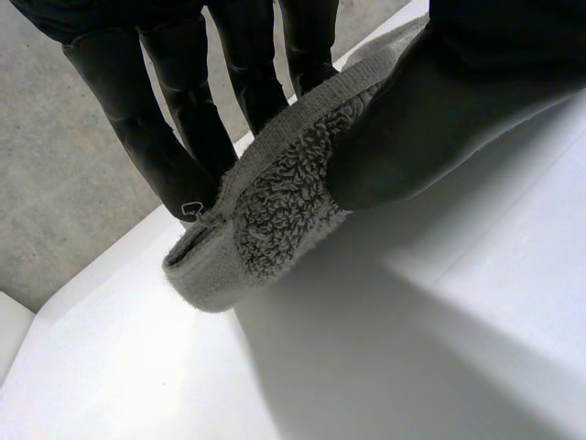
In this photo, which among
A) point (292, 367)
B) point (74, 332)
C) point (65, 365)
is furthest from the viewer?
point (74, 332)

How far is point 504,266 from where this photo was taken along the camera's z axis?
15.3 cm

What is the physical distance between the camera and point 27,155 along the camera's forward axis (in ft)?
1.765

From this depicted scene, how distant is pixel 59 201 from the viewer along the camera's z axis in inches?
22.46

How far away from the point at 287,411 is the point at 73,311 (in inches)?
16.12

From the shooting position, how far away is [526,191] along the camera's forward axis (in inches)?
7.01

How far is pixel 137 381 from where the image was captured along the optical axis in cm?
25.2

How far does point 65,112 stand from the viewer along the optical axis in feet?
1.781

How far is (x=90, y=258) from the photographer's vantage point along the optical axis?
611 mm

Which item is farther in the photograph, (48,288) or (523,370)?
(48,288)

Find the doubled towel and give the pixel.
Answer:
(276,211)

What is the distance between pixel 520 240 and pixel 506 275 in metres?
0.020

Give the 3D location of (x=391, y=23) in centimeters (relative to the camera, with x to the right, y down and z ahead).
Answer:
(18.5, -38.0, 67.8)

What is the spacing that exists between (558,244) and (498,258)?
0.074 ft

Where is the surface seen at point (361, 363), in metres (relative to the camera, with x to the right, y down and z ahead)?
(0.030, 0.062, 0.158)

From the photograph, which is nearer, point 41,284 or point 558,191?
point 558,191

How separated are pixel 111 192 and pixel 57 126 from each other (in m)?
0.125

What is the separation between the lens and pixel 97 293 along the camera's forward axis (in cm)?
45.5
